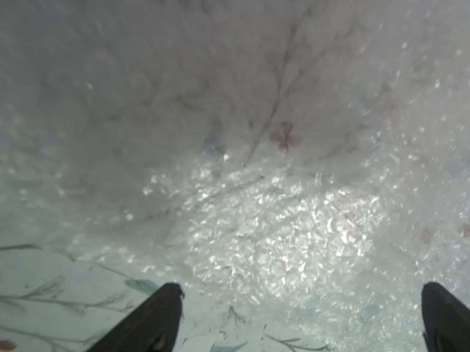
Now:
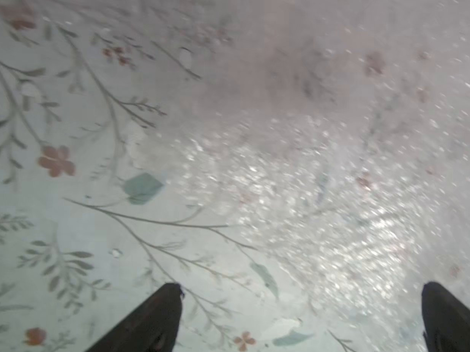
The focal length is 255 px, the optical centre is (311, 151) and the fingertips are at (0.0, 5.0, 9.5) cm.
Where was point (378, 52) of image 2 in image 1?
out of view
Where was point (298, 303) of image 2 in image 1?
[215, 314]
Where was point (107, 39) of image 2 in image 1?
out of view
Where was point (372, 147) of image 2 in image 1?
[289, 85]
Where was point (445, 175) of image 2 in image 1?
[407, 116]
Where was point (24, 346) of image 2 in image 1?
out of view
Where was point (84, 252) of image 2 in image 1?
out of view
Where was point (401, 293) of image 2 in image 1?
[357, 279]
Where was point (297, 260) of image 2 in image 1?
[201, 269]
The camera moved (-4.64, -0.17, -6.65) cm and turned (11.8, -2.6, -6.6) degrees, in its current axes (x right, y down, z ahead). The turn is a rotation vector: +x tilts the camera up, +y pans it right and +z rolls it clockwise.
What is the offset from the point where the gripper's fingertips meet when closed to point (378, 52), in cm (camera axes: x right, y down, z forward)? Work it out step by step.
Match in image 1: out of view, so can't triangulate
Estimated depth: about 17.4 cm
Right of the camera: about 4.6 cm
Down from the camera: about -6.4 cm
Offset = (right, down, depth) - fingertips = (4.6, -6.4, 17.4) - (0.0, 5.0, 9.5) = (4.6, -11.4, 7.9) cm
Is that point where the fingertips would close? no
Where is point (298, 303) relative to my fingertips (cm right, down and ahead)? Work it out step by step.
Match in image 1: (215, 314)
Lens distortion: small
With the camera's turn undone = (215, 314) rotated by (-11.8, 2.6, 6.6) degrees = (189, 382)
Shift in x = 189 - 298 = -109 px
Pixels from centre = 189 - 311 = -122 px
Depth = (focal length * move right - pixels from centre * move ahead) / shift = (255 * (-4.64) - (-122) * (-6.65)) / (-109) = (-1183.2 - 811.3) / (-109) = -1994.5 / (-109) = 18.3 cm
Right of the camera: about -0.9 cm
Down from the camera: about 10.3 cm
Offset = (right, down, depth) - fingertips = (-0.9, 10.3, 18.3) - (0.0, 5.0, 9.5) = (-0.9, 5.3, 8.8) cm
Is that point where the fingertips would close? no
